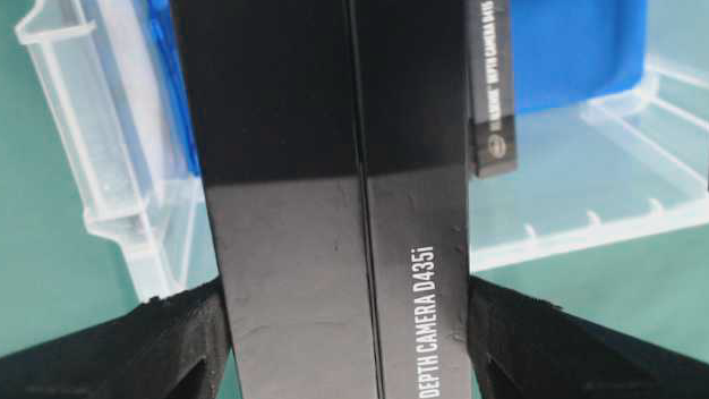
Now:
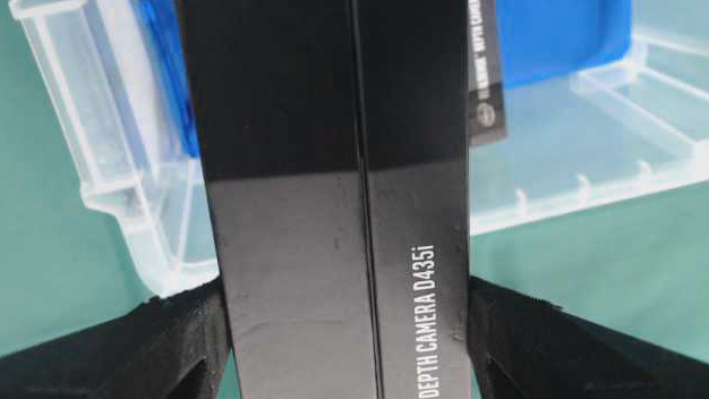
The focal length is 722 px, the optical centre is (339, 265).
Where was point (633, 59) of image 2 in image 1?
[644, 89]
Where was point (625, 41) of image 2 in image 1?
[638, 69]
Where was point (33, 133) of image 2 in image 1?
[35, 144]
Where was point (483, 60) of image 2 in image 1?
[495, 92]
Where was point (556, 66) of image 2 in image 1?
[567, 93]
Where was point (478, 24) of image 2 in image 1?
[492, 56]
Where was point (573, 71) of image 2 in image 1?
[585, 99]
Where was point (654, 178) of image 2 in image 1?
[664, 216]
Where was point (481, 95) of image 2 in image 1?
[493, 127]
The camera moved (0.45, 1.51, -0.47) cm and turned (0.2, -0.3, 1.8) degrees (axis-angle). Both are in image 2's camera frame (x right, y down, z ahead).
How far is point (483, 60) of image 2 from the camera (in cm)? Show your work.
In image 1: (495, 92)
Lens distortion: small
With the camera's turn undone = (495, 92) rotated by (-0.2, 0.3, -1.8) degrees = (493, 90)
Shift in y = 90 - 60 = 30 px
Pixels from centre = 90 - 265 = -175 px
Depth = (focal length * move down - pixels from centre * move ahead) / shift = (722 * 1.51 - (-175) * (-0.47)) / 30 = (1090.22 - 82.25) / 30 = 1007.97 / 30 = 33.6 cm
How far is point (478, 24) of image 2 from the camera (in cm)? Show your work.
In image 1: (492, 56)
Lens distortion: small
With the camera's turn undone = (492, 56) rotated by (-0.2, 0.3, -1.8) degrees = (489, 54)
Shift in y = 54 - 24 = 30 px
Pixels from centre = 54 - 265 = -211 px
Depth = (focal length * move down - pixels from centre * move ahead) / shift = (722 * 1.51 - (-211) * (-0.47)) / 30 = (1090.22 - 99.17) / 30 = 991.05 / 30 = 33.0 cm
